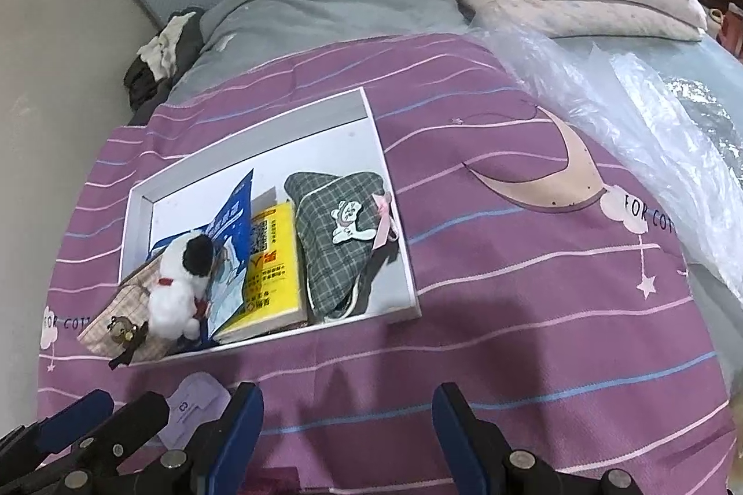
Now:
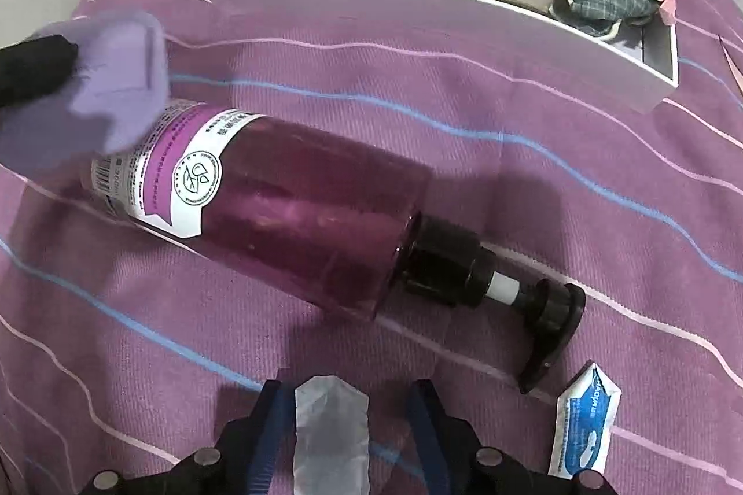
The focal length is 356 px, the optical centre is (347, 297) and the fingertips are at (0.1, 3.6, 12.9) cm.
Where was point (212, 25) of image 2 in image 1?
[137, 379]
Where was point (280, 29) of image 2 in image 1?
[177, 380]
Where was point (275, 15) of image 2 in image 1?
[166, 368]
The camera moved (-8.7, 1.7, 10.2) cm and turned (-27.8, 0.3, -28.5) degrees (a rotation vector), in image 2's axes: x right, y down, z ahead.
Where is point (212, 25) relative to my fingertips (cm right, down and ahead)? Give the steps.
Same point in image 1: (137, 379)
Lens distortion: too large to triangulate
Depth ≈ 15.3 cm
Right of the camera ≈ -8.0 cm
Down from the camera ≈ -16.2 cm
From the fingertips = (right, down, depth) − fingertips = (-8.0, -16.2, 15.3) − (0.1, 3.6, 12.9) = (-8.1, -19.8, 2.4) cm
If I closed now, would that point be between the fingertips? no
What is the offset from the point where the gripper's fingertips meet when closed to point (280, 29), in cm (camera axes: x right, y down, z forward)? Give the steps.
Same point in image 1: (177, 380)
Lens distortion: too large to triangulate
Depth ≈ 14.5 cm
Right of the camera ≈ -3.5 cm
Down from the camera ≈ -14.1 cm
From the fingertips = (right, down, depth) − fingertips = (-3.5, -14.1, 14.5) − (0.1, 3.6, 12.9) = (-3.6, -17.7, 1.6) cm
If I closed now, would that point be between the fingertips? no
